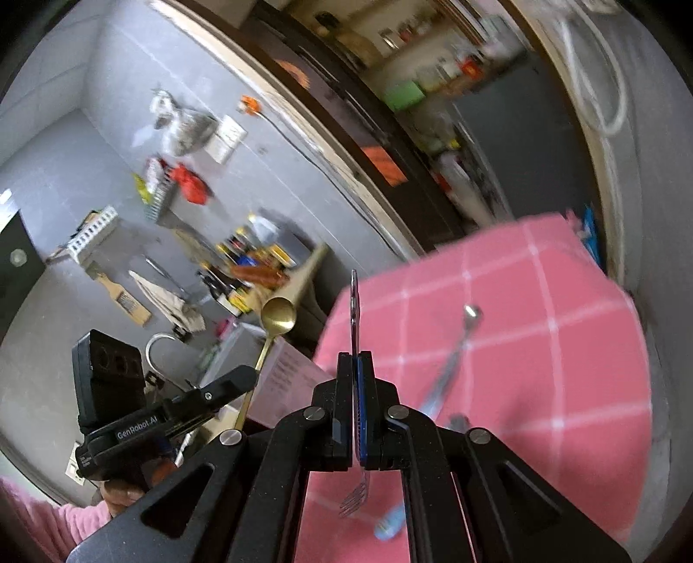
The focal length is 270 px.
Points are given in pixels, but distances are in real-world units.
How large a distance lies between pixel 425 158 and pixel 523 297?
4.904 feet

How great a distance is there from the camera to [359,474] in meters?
0.254

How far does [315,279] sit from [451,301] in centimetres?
77.2

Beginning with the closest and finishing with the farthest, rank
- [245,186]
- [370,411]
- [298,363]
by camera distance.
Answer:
[370,411] → [298,363] → [245,186]

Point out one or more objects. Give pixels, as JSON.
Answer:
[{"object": "silver fork", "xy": [354, 303]}]

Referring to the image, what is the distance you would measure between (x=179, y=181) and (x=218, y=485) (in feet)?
3.439

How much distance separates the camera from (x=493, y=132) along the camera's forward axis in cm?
73.0

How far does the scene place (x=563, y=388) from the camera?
6.27 inches

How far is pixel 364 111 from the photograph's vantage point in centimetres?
119.6

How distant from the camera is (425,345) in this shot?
32.4 centimetres

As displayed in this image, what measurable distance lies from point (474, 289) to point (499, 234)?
0.333 ft

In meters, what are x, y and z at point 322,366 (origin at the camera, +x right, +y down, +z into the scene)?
(-0.044, 0.130, 0.451)

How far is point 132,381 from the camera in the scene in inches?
7.14

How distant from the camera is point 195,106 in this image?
1.967 ft

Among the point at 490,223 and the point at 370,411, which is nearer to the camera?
the point at 370,411

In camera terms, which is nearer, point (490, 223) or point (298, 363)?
point (298, 363)

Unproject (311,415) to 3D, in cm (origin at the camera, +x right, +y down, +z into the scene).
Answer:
(-1.1, 3.6, 7.2)

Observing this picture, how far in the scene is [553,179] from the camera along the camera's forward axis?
0.766 metres
